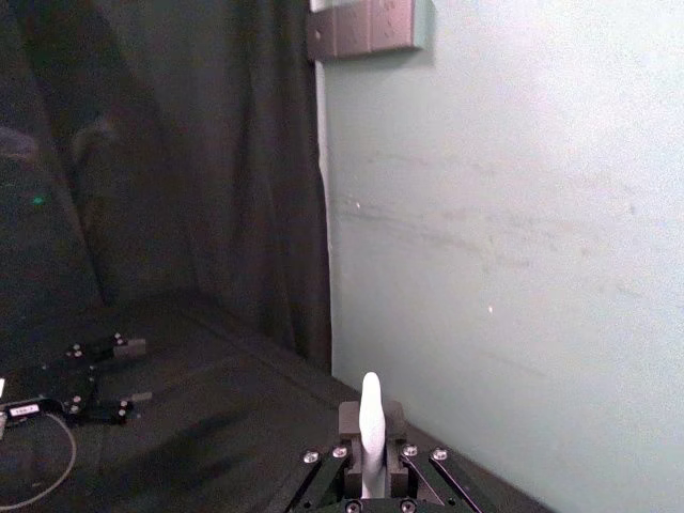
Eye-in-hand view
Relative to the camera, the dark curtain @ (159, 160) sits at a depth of 826 millimetres.
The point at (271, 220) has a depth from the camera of 948 millimetres.
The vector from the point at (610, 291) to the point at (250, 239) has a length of 695 millimetres.
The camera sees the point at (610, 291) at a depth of 599 millimetres.
